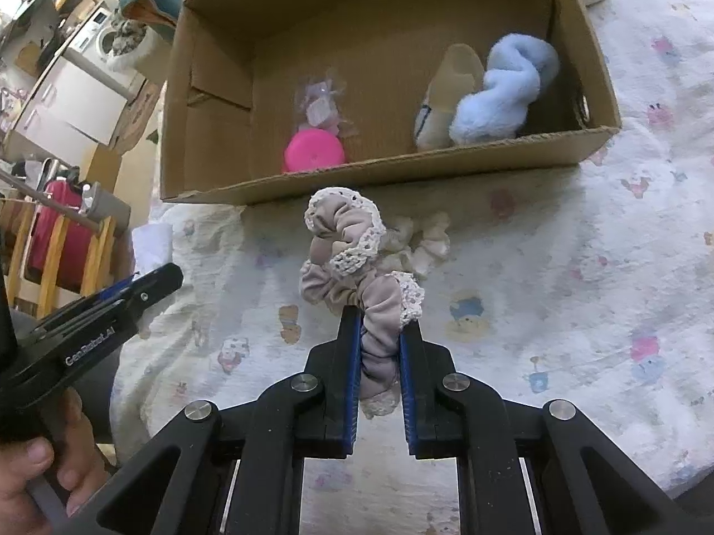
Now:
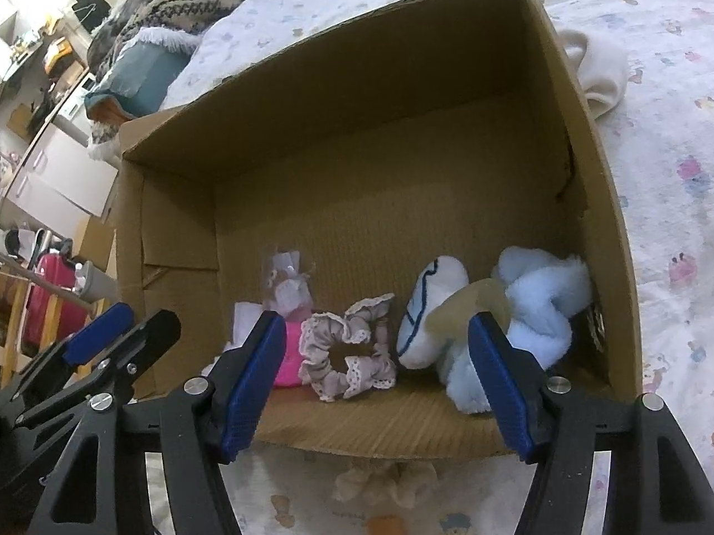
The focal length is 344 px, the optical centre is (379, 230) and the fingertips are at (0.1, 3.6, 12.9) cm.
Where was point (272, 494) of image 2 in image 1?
[281, 305]
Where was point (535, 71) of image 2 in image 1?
out of view
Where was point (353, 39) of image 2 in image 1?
out of view
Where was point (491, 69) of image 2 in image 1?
out of view
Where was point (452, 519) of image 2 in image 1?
[464, 305]
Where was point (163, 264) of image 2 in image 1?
[206, 91]
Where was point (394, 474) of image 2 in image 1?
[409, 242]
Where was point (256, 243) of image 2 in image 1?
[290, 80]
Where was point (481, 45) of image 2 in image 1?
out of view
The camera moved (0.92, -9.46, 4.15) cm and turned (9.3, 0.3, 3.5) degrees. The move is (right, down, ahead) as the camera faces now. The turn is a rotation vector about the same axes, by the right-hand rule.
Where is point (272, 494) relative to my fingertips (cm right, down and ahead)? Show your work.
Match in image 1: (281, 305)
Lens distortion: too large to triangulate
Estimated depth ≈ 18.6 cm
Right of the camera ≈ -7.8 cm
Down from the camera ≈ 19.1 cm
Offset = (right, down, depth) − fingertips = (-7.8, 19.1, 18.6) − (0.1, 3.6, 12.9) = (-7.9, 15.5, 5.7) cm
Between the fingers? no
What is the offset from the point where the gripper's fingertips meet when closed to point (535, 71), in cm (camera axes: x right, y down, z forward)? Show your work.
Match in image 1: out of view, so can't triangulate
Estimated depth ≈ 14.8 cm
Right of the camera ≈ 7.9 cm
Down from the camera ≈ -8.1 cm
Offset = (right, down, depth) − fingertips = (7.9, -8.1, 14.8) − (0.1, 3.6, 12.9) = (7.8, -11.7, 1.9) cm
Between the fingers? no
